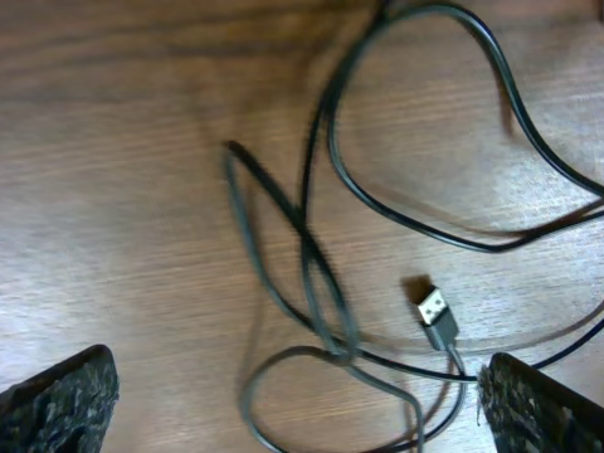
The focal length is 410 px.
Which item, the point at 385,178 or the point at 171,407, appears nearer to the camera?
the point at 385,178

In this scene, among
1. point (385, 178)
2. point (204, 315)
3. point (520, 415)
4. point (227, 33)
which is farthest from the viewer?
point (204, 315)

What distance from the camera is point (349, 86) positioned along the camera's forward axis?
13.3 cm

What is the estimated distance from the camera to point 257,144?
14.0cm

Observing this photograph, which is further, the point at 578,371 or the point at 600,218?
the point at 578,371

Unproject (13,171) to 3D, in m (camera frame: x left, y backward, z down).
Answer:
(0.096, -0.137, -0.018)

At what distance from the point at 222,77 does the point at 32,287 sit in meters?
0.11

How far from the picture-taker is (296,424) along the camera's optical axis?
0.689 feet

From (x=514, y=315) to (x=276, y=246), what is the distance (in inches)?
4.64

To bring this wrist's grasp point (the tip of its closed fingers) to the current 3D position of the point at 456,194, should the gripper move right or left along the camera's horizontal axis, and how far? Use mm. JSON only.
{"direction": "right", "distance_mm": 58}

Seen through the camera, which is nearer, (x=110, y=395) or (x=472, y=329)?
(x=110, y=395)

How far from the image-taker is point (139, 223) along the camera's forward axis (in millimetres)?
150

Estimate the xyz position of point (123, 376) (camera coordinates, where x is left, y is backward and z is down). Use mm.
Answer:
(80, -184, 68)

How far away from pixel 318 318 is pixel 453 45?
0.12m

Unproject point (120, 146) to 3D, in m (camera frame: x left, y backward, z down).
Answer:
(0.060, -0.136, -0.027)

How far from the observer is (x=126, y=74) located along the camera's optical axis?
0.13 m

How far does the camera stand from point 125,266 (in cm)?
15.8

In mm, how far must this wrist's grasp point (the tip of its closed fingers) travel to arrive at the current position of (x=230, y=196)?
74

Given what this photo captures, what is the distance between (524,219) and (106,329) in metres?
0.18

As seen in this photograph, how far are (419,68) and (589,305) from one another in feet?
0.47

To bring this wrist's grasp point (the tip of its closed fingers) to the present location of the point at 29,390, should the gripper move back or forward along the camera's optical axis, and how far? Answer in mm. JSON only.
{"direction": "back", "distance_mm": 25}

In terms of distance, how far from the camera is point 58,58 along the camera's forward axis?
12.2cm

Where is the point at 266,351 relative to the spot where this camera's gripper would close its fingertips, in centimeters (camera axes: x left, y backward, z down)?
(1.7, -9.0, 2.3)

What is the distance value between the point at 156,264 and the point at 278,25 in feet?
0.32

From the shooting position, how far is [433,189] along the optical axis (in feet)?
0.51

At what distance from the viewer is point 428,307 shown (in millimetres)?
180

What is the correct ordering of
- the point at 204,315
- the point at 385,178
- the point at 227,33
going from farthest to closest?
the point at 204,315
the point at 385,178
the point at 227,33
